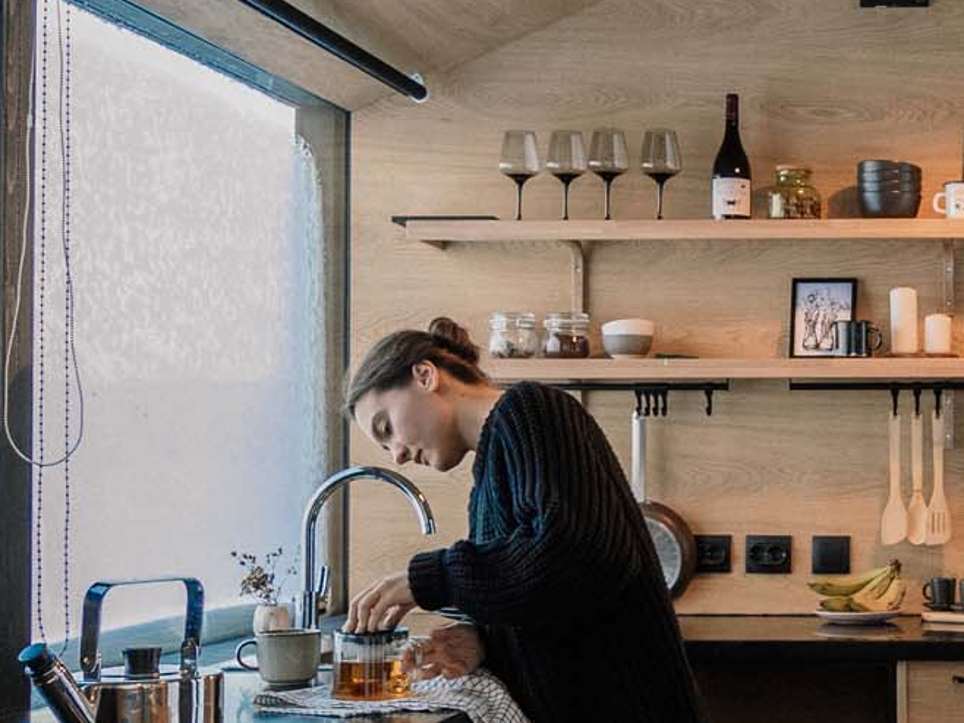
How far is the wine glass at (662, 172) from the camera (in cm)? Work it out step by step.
Endpoints: (661, 128), (661, 220)
True size ≈ 19.6 cm
Size in pixels = 220 - 128 = 92 px
Focal length ≈ 1970 px
Depth = focal length · true size / size in pixels = 1970 · 19.6 / 92 = 419.7 cm
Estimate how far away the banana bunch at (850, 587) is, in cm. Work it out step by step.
Endpoints: (808, 587), (902, 575)
True size ≈ 20.7 cm
Size in pixels = √((902 - 808)² + (587 - 575)²) = 95 px
Depth = focal length · true size / size in pixels = 1970 · 20.7 / 95 = 429.3 cm
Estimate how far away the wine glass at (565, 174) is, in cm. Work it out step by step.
Endpoints: (564, 128), (564, 219)
True size ≈ 20.0 cm
Size in pixels = 219 - 128 = 91 px
Depth = focal length · true size / size in pixels = 1970 · 20.0 / 91 = 433.0 cm
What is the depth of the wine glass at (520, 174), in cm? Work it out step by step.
Endpoints: (518, 129), (518, 221)
True size ≈ 20.0 cm
Size in pixels = 221 - 129 = 92 px
Depth = focal length · true size / size in pixels = 1970 · 20.0 / 92 = 428.3 cm
